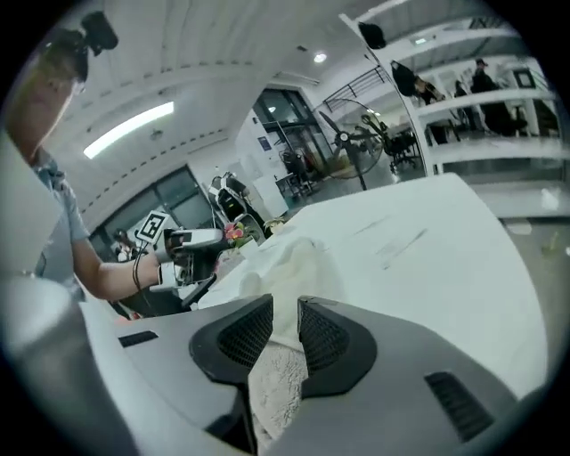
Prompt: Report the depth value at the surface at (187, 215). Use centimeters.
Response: Roughly 271.2 cm.

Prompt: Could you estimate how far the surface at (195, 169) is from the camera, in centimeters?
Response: Approximately 255.1 cm.

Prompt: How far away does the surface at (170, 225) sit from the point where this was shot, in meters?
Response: Estimated at 0.227 m.

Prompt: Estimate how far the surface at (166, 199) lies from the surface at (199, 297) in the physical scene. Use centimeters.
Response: I get 318.1 cm.

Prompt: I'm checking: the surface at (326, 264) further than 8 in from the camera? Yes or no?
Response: yes

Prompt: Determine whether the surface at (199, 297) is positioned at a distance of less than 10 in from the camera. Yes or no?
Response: no

